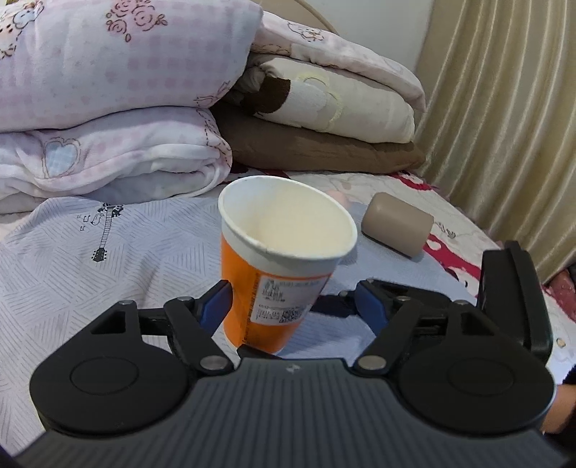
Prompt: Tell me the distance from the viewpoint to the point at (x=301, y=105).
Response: That's 50.6 centimeters.

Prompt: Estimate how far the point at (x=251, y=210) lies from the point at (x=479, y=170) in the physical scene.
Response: That's roughly 110.8 centimeters.

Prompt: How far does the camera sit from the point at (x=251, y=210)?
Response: 17.3 centimeters from the camera.

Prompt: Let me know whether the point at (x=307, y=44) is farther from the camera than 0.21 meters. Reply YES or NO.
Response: YES

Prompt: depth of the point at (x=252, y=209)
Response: The depth is 17.4 centimeters.

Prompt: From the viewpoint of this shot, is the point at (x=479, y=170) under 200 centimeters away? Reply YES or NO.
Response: YES

